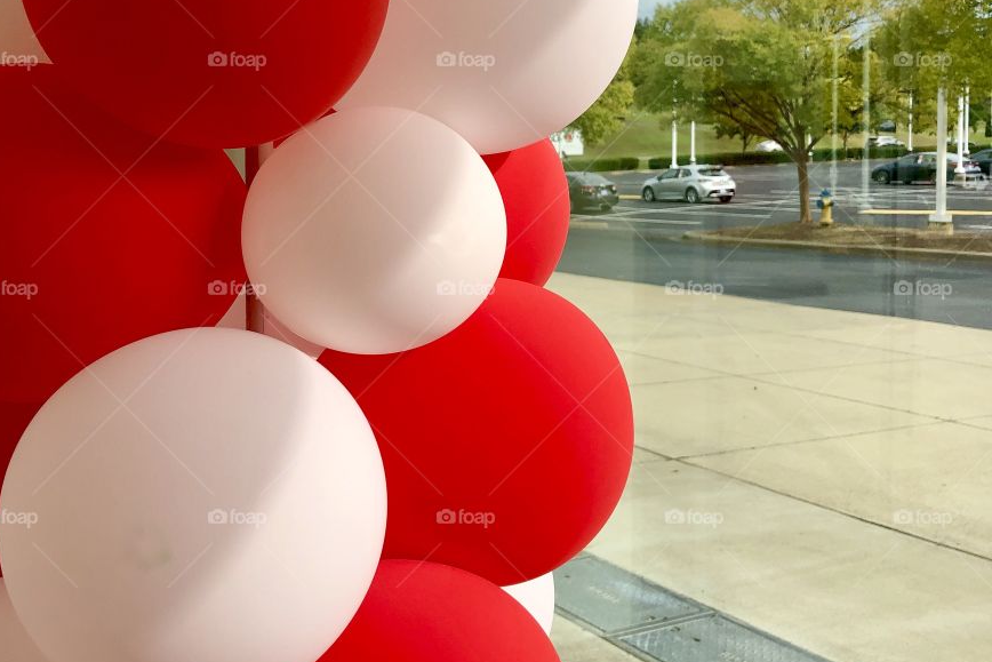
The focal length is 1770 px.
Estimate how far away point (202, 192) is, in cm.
130.2
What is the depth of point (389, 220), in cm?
127.6
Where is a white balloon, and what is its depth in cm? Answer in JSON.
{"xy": [192, 519], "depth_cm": 121.6}
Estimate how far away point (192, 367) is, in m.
1.241
